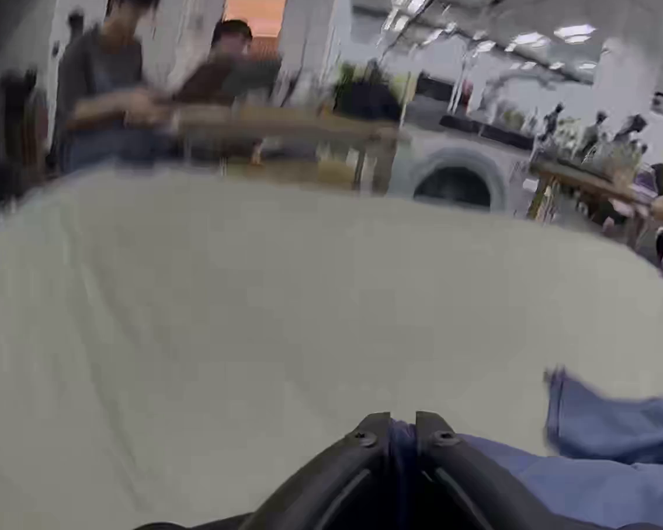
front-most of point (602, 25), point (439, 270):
point (439, 270)
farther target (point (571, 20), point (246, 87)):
point (571, 20)
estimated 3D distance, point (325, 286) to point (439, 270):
0.24 m
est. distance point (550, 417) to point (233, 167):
1.61 m
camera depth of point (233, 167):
1.57 m
